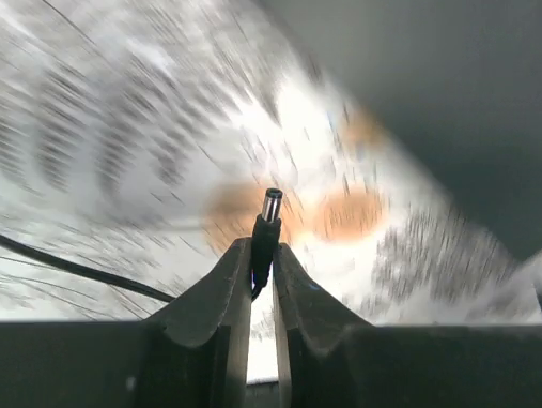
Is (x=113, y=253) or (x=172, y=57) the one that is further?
(x=113, y=253)

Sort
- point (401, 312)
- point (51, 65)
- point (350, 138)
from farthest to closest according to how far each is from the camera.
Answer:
1. point (401, 312)
2. point (350, 138)
3. point (51, 65)

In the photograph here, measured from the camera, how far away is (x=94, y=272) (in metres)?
0.175

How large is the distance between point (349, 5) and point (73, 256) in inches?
5.45

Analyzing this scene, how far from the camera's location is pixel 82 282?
177mm

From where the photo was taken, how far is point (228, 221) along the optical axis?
0.171 meters

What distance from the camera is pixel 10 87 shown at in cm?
12.8

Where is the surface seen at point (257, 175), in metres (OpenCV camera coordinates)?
(-0.005, -0.011, 0.161)

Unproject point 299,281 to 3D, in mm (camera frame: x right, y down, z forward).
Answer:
(7, 19, 103)

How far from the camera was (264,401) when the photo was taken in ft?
0.840

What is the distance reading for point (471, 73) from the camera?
11.9 cm

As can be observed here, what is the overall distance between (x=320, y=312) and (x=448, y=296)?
165 mm

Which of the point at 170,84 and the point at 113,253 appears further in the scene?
the point at 113,253

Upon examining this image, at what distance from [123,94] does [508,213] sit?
0.471 ft

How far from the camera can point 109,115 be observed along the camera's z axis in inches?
5.43

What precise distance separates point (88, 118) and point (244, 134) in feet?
0.173

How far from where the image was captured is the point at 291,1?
127 mm

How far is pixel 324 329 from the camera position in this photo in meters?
0.074

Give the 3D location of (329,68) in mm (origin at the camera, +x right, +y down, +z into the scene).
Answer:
(20, -45, 140)

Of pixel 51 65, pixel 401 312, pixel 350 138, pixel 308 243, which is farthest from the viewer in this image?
pixel 401 312

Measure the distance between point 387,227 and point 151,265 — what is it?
104 mm

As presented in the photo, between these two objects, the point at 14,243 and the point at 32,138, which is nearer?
the point at 32,138

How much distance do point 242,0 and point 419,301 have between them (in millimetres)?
172
